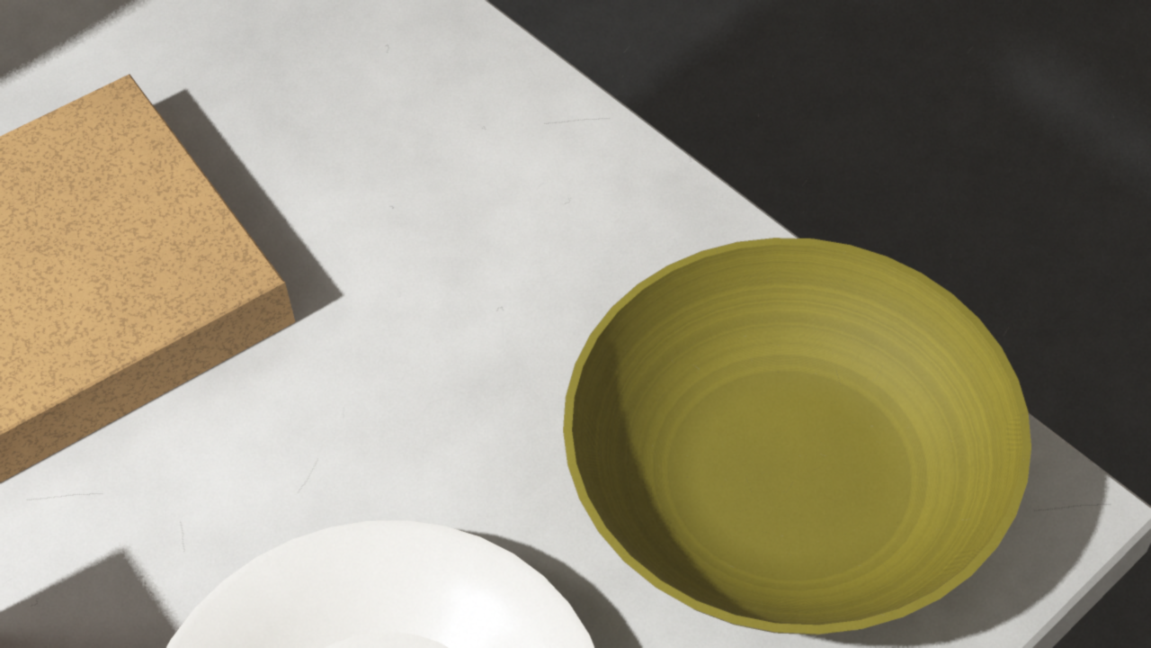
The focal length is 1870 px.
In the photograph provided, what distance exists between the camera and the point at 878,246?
1726mm

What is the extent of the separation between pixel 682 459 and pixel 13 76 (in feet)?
1.079

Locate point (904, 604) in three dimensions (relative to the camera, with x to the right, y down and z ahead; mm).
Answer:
(103, 88, 589)

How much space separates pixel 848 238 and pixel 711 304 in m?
1.087

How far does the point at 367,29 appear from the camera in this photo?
0.779 meters

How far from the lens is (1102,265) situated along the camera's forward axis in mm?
1707

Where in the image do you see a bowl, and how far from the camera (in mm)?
[797,436], 655 mm

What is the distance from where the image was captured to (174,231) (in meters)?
0.686

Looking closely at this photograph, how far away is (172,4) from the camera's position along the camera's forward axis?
0.791 m

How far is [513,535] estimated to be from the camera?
0.639m

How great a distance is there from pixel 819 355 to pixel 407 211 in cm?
17.0

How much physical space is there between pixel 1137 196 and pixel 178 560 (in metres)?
1.310

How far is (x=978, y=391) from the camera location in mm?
639

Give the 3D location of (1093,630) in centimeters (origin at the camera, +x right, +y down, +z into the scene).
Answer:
(41.4, 24.5, 149.8)

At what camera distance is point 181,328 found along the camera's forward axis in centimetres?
66.1

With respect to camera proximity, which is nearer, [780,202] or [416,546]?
[416,546]

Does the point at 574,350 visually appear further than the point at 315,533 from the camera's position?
Yes

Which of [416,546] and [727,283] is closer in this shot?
[416,546]
